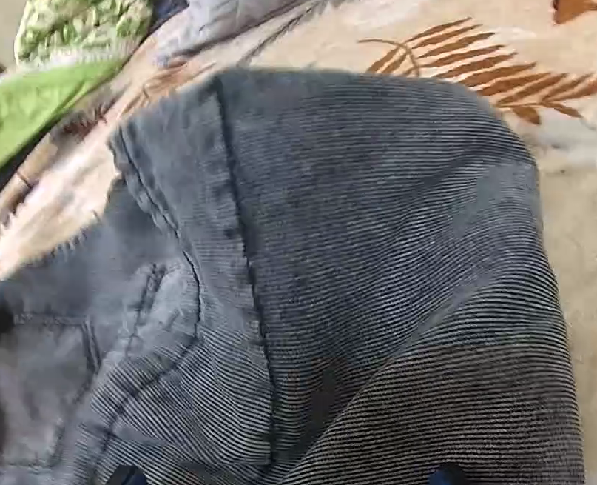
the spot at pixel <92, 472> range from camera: 161 mm
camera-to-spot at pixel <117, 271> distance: 259 mm
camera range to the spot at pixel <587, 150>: 163 mm
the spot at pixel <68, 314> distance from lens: 267 mm
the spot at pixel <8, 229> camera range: 561 mm
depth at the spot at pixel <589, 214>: 144 mm
